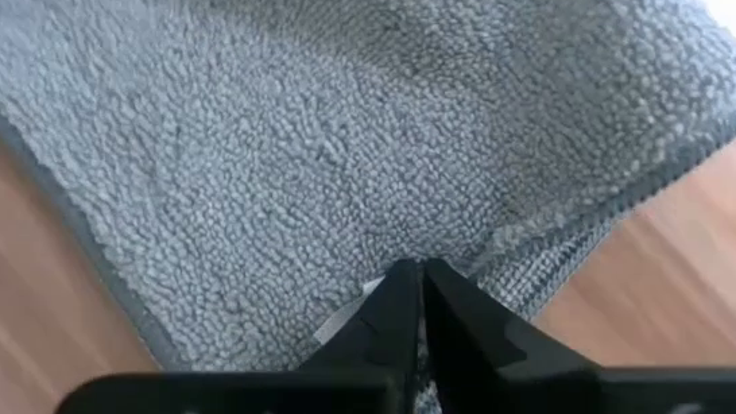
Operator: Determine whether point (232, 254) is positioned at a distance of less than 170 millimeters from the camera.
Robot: yes
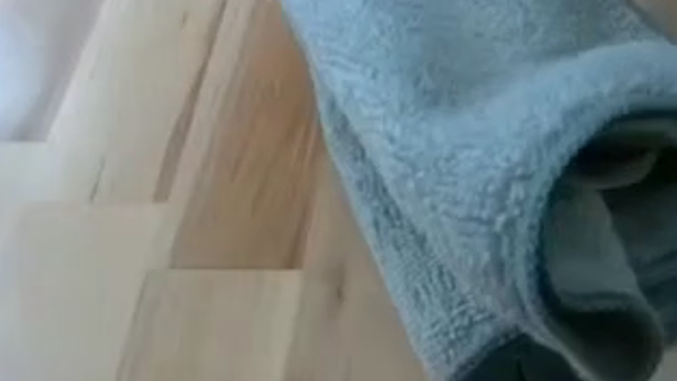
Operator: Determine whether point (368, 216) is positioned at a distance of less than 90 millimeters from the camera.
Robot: no
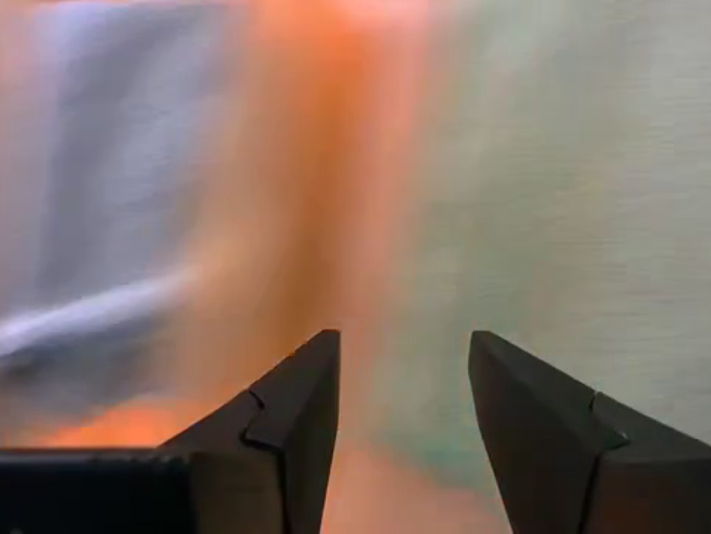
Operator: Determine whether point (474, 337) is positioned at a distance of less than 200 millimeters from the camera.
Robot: yes
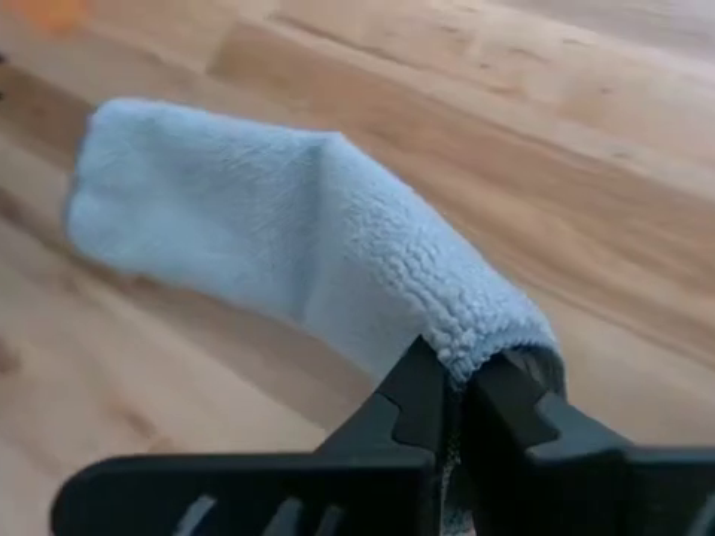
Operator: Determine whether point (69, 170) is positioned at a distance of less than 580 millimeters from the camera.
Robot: yes
